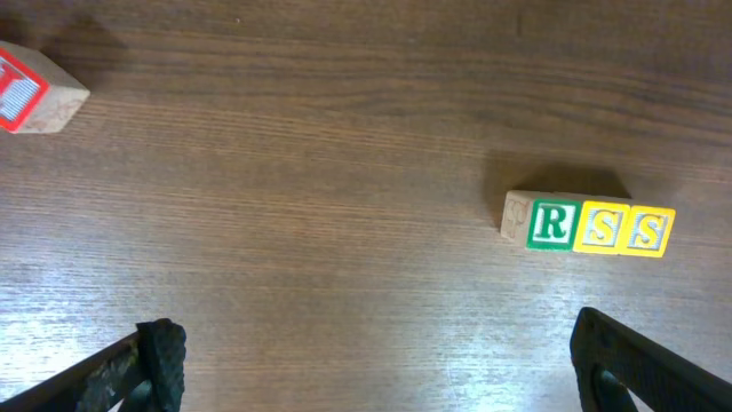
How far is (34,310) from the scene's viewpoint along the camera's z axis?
0.703ft

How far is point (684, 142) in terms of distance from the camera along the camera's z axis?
0.796 ft

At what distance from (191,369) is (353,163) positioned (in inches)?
6.53

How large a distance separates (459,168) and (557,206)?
0.059 metres

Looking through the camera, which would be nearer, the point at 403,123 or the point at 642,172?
the point at 403,123

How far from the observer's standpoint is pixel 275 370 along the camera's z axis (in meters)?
0.241

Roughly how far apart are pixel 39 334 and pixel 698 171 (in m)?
0.430

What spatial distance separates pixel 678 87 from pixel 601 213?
10.5 cm

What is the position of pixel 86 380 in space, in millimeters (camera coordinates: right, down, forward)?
(-51, 32, 67)

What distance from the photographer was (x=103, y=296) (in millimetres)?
217

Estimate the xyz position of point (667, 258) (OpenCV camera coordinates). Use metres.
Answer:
(0.212, 0.036, 0.260)

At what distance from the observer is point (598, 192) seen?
0.242 meters

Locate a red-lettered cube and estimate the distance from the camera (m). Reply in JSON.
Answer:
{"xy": [28, 94], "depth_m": 0.165}

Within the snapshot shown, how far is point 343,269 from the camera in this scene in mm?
232

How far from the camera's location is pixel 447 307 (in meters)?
0.246

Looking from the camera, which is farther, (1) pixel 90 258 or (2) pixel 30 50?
(1) pixel 90 258

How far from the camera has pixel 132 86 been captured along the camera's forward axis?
0.196 m

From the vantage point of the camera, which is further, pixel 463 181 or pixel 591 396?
pixel 463 181
